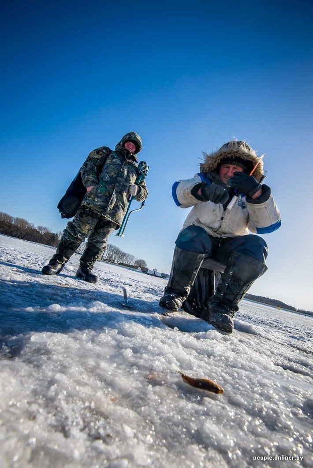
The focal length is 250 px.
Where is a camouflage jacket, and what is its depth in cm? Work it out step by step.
Location: (110, 181)
Edge pixels: (117, 228), (124, 135)
Size in the image = √((124 - 117)² + (228 - 135)²) = 93 px
Real size ≈ 93.7 cm
Depth = focal length · real size / size in the image = 250 · 93.7 / 93 = 251.9 cm
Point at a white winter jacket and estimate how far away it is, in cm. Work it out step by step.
Location: (228, 217)
Edge pixels: (173, 198), (280, 222)
Size in the image = √((280 - 173)² + (222 - 198)²) = 110 px
Real size ≈ 82.5 cm
Depth = focal length · real size / size in the image = 250 · 82.5 / 110 = 187.5 cm
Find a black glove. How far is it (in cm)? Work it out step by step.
Location: (244, 183)
Edge pixels: (230, 178), (259, 189)
Size in the image = √((259 - 230)² + (189 - 178)²) = 31 px
Real size ≈ 20.2 cm
Depth = focal length · real size / size in the image = 250 · 20.2 / 31 = 162.9 cm
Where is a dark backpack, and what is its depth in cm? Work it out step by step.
Location: (74, 195)
Edge pixels: (61, 217), (105, 147)
Size in the image = √((105 - 61)² + (217 - 147)²) = 83 px
Real size ≈ 79.1 cm
Depth = focal length · real size / size in the image = 250 · 79.1 / 83 = 238.3 cm
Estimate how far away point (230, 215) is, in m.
1.895
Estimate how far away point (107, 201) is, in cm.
244.8
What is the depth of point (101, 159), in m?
2.621
